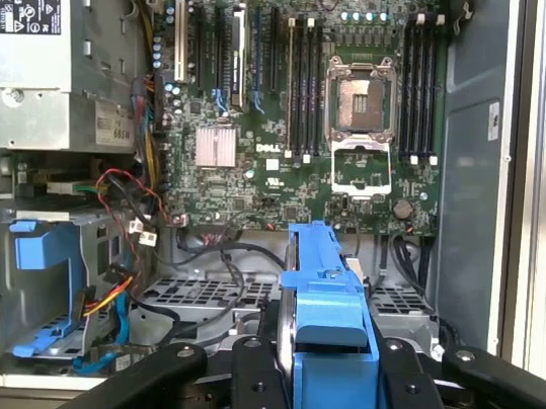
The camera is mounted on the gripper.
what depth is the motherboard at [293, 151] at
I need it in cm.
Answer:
44.0 cm
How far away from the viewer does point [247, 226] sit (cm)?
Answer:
45.6 cm
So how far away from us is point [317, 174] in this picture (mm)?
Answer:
443 mm
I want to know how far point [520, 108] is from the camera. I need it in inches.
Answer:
11.1 in
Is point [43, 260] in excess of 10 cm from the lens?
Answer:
Yes
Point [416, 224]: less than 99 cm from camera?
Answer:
Yes
